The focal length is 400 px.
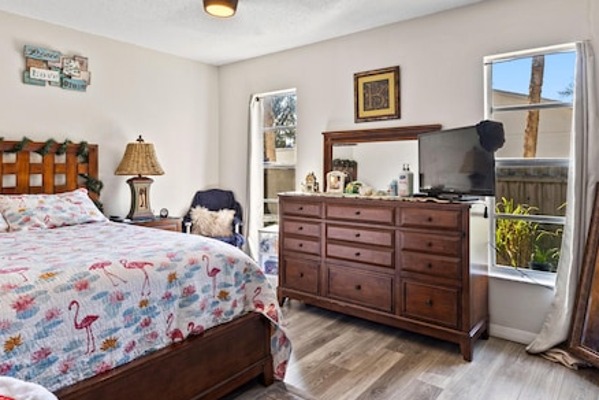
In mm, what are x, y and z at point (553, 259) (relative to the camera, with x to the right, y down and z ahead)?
(1820, 423, 2843)

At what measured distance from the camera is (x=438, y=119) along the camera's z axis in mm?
3193

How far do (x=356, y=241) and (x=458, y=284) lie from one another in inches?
31.6

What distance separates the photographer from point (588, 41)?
253 centimetres

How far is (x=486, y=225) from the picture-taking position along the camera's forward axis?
9.82ft

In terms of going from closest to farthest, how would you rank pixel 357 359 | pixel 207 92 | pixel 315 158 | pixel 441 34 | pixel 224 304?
pixel 224 304, pixel 357 359, pixel 441 34, pixel 315 158, pixel 207 92

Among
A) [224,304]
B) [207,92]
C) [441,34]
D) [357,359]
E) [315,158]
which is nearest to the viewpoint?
[224,304]

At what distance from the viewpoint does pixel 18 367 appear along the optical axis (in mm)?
1449

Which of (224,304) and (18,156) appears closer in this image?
(224,304)

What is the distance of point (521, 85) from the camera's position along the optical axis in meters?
2.88

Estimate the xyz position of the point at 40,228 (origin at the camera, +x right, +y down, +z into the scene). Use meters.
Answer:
(-1.84, 0.19, 2.92)

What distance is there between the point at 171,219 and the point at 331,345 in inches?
82.1

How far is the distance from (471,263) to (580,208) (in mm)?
803

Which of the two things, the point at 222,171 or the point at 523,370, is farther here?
the point at 222,171

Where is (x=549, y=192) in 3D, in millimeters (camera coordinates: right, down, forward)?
(1796, -57, 2832)

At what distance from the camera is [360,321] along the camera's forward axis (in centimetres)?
329

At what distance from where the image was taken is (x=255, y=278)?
7.54 feet

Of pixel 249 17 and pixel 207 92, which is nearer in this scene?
pixel 249 17

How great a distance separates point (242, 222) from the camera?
4.67 m

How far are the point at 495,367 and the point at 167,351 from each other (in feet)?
6.49

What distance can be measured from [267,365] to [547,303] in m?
1.95

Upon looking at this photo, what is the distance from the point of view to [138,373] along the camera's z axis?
1774mm

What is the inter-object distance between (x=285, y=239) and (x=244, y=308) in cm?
135
